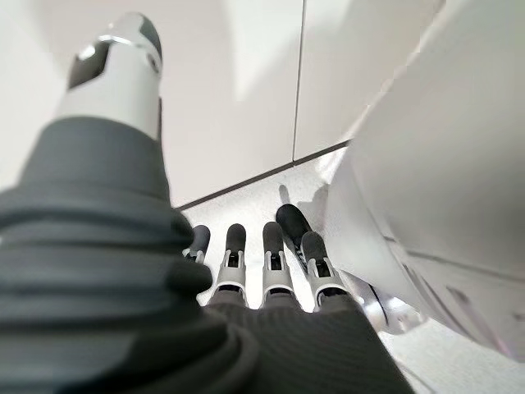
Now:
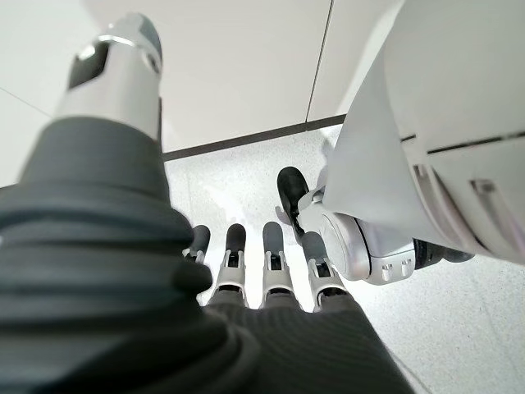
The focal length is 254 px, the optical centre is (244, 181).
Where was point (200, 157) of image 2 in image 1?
[195, 209]
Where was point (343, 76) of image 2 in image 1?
[320, 118]
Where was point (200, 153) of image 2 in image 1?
[195, 205]
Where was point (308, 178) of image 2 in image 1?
[306, 213]
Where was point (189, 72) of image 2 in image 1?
[176, 141]
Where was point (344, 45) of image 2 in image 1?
[316, 94]
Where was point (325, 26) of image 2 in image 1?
[297, 84]
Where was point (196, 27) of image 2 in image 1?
[178, 106]
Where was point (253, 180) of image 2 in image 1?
[251, 223]
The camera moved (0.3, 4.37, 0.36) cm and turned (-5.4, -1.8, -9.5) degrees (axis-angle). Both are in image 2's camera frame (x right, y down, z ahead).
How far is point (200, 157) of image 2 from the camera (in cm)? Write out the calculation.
Same point in image 1: (195, 209)
Lens distortion: small
Corrected for the turn = (195, 209) rotated by (5.4, 1.8, 9.5) degrees = (201, 177)
Disparity in y = 177 − 157 = 20 px
Pixels from centre = 177 − 181 = -4 px
Depth = (focal length × move down − pixels from centre × move ahead) / disparity = (254 × 4.37 − (-4) × 0.36) / 20 = (1109.98 − (-1.44)) / 20 = 1111.42 / 20 = 55.6 cm
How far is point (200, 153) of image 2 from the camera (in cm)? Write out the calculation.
Same point in image 1: (195, 205)
Lens distortion: small
Corrected for the turn = (195, 205) rotated by (5.4, 1.8, 9.5) degrees = (202, 173)
Disparity in y = 173 − 153 = 20 px
Pixels from centre = 173 − 181 = -8 px
Depth = (focal length × move down − pixels from centre × move ahead) / disparity = (254 × 4.37 − (-8) × 0.36) / 20 = (1109.98 − (-2.88)) / 20 = 1112.86 / 20 = 55.6 cm
